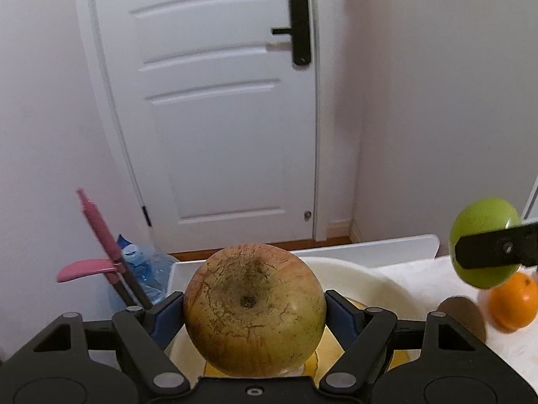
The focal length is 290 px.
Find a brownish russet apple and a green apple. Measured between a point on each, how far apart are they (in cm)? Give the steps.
Brownish russet apple: pixel (254, 308), depth ≈ 11.9 cm
Green apple: pixel (486, 216), depth ≈ 13.1 cm
Offset in the image plane ≈ 14.0 cm
Depth offset = 13.1 − 11.9 = 1.2 cm
Straight-line distance = √(offset in the image plane² + depth offset²) = √(14.0² + 1.2²) = 14.1 cm
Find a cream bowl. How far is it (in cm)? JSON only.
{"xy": [369, 283], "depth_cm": 24.5}
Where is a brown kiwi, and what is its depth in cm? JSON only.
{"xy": [462, 312], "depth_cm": 19.4}
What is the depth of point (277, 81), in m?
0.963
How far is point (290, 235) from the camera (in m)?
1.432
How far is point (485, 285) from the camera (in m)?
0.139
